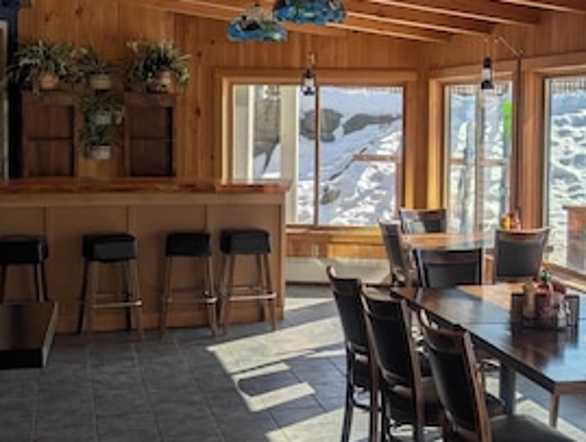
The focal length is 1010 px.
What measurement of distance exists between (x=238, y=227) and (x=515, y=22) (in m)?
2.61

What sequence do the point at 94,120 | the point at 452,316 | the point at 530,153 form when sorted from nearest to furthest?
the point at 452,316
the point at 530,153
the point at 94,120

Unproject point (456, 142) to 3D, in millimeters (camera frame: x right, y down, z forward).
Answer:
(1563, -750, 9512)

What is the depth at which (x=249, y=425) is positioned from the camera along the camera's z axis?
5296 mm

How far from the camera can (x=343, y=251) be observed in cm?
1011

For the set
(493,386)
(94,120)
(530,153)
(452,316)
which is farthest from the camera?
(94,120)

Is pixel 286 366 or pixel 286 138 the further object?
pixel 286 138

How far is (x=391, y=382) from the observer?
4091 mm

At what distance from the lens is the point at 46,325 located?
273cm

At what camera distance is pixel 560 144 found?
7252 millimetres

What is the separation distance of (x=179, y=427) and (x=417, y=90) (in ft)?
17.9

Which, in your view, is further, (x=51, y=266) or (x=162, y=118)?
(x=162, y=118)

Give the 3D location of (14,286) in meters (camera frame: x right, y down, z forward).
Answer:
(-1.97, 0.46, 7.42)

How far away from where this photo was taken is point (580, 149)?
22.8ft

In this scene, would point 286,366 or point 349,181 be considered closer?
point 286,366

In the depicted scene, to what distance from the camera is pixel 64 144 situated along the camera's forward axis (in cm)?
976

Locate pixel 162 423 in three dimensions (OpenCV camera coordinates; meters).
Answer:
(-0.67, 1.05, 5.37)

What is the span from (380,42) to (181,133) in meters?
2.17

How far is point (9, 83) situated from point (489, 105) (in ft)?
14.6

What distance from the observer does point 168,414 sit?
5524mm

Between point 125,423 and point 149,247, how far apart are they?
2.44 m

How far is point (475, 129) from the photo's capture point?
8.97 metres

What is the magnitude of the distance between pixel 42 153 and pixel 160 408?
15.4 feet
